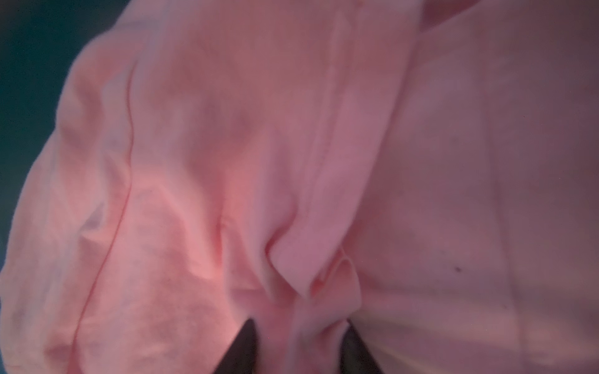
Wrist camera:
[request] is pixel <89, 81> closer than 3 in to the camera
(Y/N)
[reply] N
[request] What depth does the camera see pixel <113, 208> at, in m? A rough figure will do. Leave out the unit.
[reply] 0.11
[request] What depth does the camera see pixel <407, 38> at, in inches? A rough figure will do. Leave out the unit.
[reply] 3
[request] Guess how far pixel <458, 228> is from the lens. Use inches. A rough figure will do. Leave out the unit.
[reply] 3
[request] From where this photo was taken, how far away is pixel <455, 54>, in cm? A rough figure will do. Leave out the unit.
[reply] 7
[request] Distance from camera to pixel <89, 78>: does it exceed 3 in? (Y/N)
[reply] Y
